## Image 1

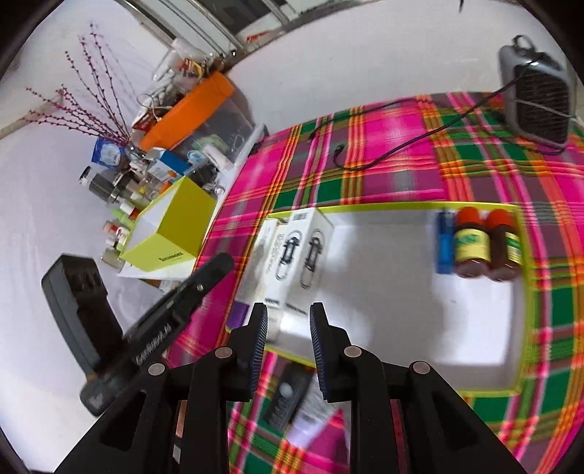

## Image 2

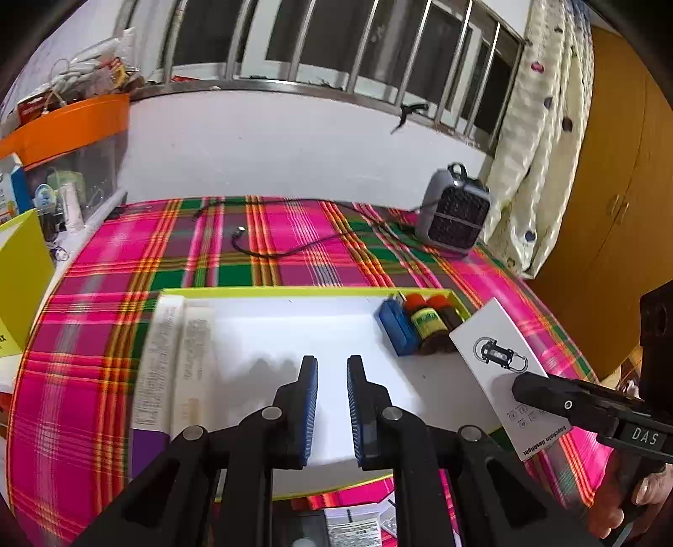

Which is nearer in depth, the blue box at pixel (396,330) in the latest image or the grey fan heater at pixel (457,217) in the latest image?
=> blue box
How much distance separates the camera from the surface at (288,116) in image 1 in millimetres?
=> 576
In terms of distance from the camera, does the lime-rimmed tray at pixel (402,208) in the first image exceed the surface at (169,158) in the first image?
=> no
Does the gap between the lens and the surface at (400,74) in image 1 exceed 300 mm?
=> yes
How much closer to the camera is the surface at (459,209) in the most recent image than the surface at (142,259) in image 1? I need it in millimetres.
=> 100
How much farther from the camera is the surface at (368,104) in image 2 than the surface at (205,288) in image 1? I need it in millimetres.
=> 335
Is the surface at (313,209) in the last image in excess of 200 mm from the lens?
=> yes
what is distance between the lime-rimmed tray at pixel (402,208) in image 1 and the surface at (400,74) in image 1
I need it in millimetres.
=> 454
